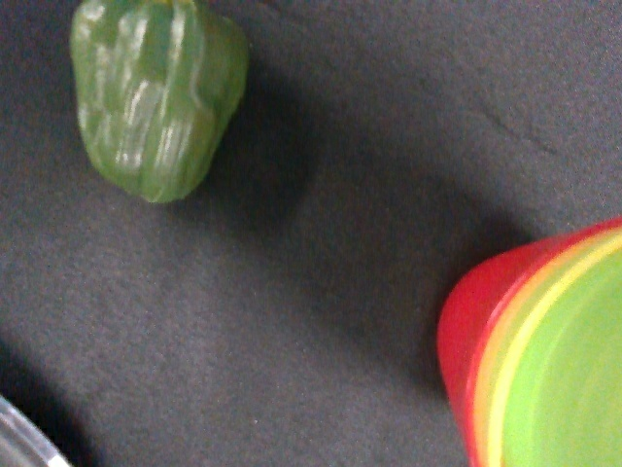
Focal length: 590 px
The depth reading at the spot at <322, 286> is 194 mm.
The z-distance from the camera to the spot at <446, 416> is 194 mm.
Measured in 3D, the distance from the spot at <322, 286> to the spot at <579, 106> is 101 mm.
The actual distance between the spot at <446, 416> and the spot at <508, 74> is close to 113 mm.
